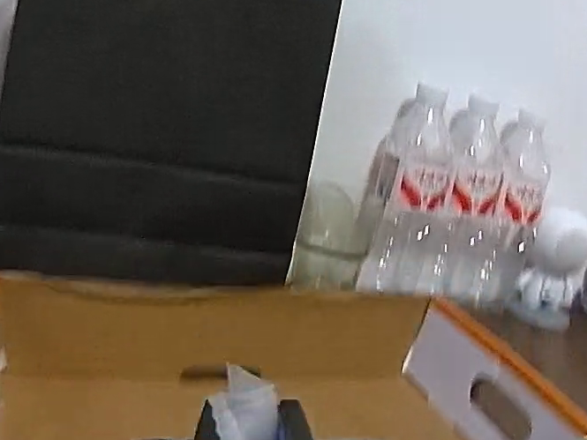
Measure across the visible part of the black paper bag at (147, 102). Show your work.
Real size ≈ 24.4 cm
Edge pixels: (5, 78), (315, 131)
Apparent size = sqrt((315 - 5)^2 + (131 - 78)^2) = 314 px
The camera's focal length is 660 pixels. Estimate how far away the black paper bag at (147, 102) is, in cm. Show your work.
Depth = focal length * real size / apparent size = 660 * 24.4 / 314 = 51.3 cm
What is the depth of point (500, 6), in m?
0.626
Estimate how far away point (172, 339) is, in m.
0.438
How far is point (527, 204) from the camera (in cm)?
65.0
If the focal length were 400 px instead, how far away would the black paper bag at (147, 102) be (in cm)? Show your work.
Depth = focal length * real size / apparent size = 400 * 24.4 / 314 = 31.1 cm
